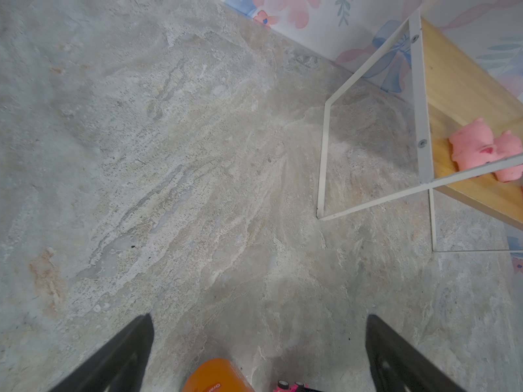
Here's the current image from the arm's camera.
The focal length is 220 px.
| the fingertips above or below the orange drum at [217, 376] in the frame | Above |
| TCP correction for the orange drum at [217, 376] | Left: 0.03 meters, down: 0.13 meters |
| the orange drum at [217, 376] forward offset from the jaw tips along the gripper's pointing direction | 0.05 meters |
